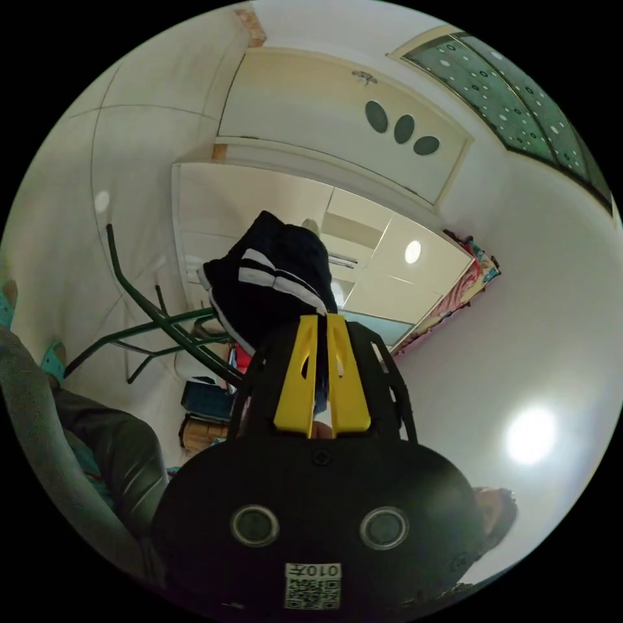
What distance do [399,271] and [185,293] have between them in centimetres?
221.6

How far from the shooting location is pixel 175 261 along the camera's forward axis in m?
1.350

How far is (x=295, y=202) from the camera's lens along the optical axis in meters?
1.113

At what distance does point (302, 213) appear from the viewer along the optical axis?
118.2 cm

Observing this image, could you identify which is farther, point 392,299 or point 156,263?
point 392,299

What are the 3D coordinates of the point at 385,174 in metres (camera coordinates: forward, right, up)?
(1.460, 0.747, 1.504)

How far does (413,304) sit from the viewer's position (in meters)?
1.969

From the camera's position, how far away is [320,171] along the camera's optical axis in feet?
4.699

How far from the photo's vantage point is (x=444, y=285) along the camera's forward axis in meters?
1.745

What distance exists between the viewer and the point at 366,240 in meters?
1.359

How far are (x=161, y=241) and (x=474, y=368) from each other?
3775 mm

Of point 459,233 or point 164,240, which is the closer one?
point 164,240

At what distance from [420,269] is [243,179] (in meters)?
1.713

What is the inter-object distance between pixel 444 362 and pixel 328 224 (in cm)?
274.0

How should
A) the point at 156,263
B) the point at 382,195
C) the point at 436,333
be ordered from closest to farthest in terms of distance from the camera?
the point at 156,263
the point at 382,195
the point at 436,333

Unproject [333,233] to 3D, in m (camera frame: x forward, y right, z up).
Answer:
(1.310, 0.155, 0.653)

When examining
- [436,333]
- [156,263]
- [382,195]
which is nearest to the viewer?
[156,263]

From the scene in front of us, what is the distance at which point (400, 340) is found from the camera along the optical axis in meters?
2.542

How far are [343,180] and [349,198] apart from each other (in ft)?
2.211

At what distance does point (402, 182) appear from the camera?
4.945 feet

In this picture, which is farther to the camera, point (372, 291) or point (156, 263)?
point (372, 291)

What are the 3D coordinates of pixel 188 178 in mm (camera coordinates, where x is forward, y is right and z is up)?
(869, -890, 987)

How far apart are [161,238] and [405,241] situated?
1997mm
